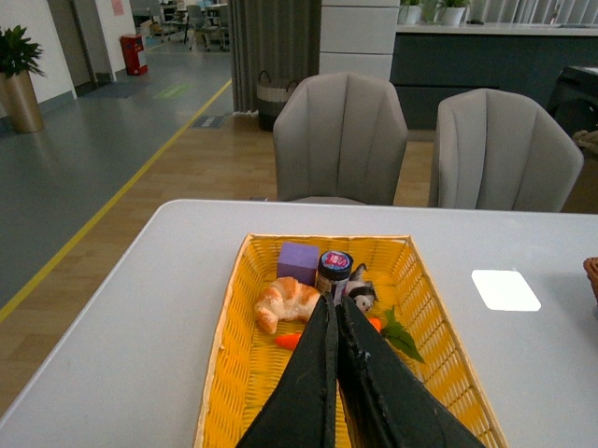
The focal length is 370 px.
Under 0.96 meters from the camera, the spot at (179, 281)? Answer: Yes
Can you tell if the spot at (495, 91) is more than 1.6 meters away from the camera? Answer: No
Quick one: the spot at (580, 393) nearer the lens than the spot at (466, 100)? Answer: Yes
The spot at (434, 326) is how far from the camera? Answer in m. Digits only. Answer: 0.473
